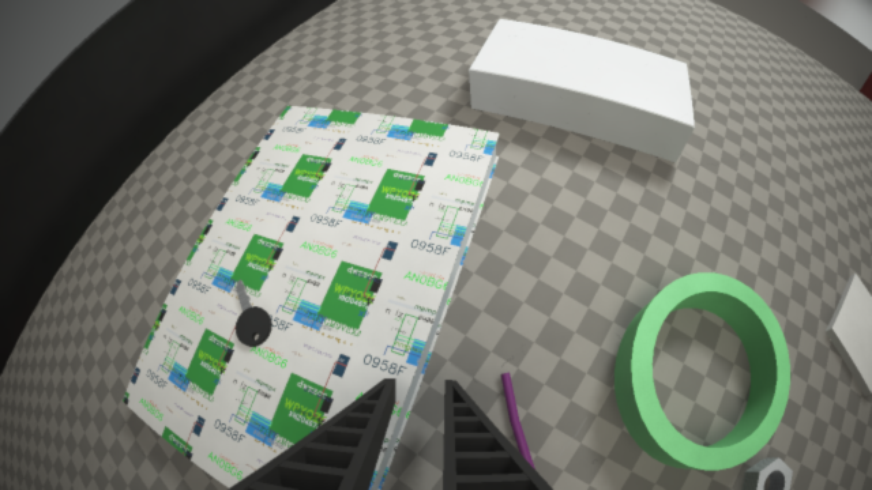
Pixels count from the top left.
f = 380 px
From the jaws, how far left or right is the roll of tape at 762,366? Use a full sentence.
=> The lateral offset of the roll of tape at 762,366 from the gripper fingertips is 17.7 cm to the right.
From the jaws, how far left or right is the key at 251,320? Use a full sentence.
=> The lateral offset of the key at 251,320 from the gripper fingertips is 8.6 cm to the left.
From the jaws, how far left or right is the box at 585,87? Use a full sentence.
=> The lateral offset of the box at 585,87 from the gripper fingertips is 9.7 cm to the right.
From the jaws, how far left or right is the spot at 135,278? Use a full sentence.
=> The lateral offset of the spot at 135,278 from the gripper fingertips is 22.1 cm to the left.
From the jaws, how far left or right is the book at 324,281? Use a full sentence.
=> The lateral offset of the book at 324,281 from the gripper fingertips is 4.9 cm to the left.
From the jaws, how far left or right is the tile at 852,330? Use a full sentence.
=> The lateral offset of the tile at 852,330 from the gripper fingertips is 27.8 cm to the right.
